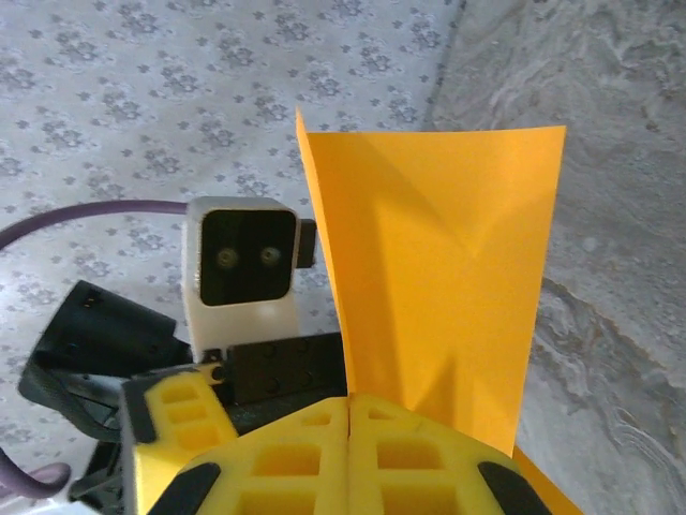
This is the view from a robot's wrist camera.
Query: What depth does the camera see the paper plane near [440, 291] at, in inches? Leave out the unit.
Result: 4.3
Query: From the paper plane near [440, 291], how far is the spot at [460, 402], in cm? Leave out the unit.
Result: 3.0
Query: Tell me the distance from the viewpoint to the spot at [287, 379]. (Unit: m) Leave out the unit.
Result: 0.184
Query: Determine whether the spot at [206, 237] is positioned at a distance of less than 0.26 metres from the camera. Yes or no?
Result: yes
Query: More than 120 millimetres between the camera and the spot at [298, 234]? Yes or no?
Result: yes
